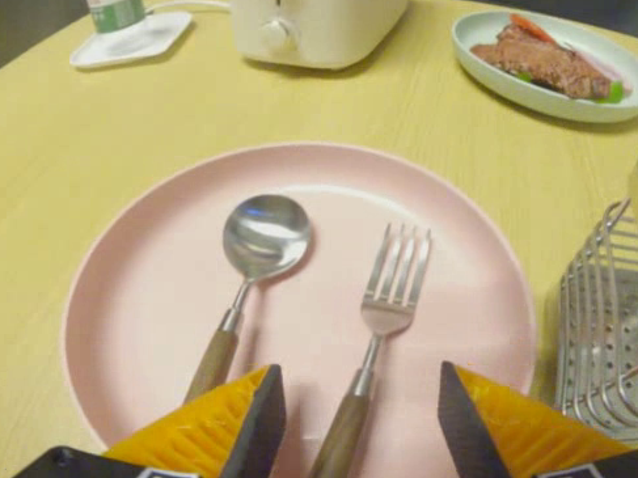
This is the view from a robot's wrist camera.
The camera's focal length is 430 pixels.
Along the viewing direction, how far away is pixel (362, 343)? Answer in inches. 7.6 inches
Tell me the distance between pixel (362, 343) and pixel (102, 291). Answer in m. 0.131 metres
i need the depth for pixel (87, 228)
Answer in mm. 259 millimetres
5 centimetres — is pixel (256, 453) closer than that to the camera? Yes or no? No
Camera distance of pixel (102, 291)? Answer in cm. 19.6 centimetres
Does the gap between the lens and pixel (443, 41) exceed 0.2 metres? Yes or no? Yes
